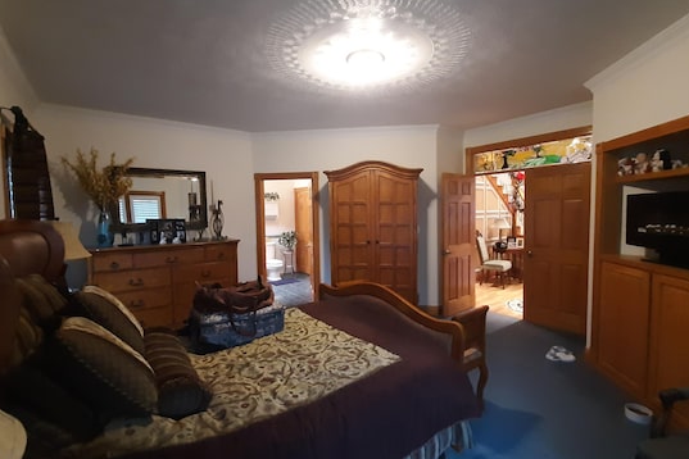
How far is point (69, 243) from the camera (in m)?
2.164
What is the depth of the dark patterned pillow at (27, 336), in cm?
114.3
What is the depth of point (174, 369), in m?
1.291
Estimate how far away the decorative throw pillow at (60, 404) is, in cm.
98.6
